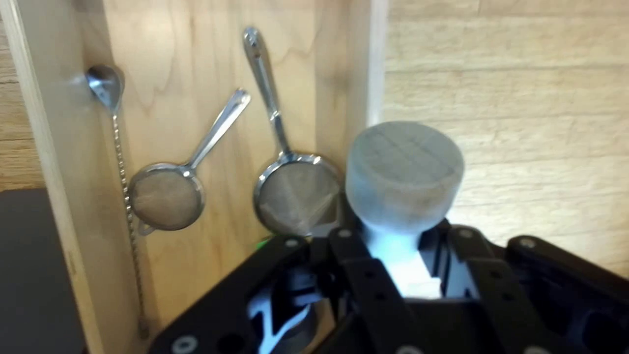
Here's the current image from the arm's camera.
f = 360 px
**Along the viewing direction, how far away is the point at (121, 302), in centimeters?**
The point at (121, 302) sits about 38.5cm away.

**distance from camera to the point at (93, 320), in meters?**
The depth is 0.335m.

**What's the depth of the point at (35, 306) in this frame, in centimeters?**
Estimated at 43.0cm.

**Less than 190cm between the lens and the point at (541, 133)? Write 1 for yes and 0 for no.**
1

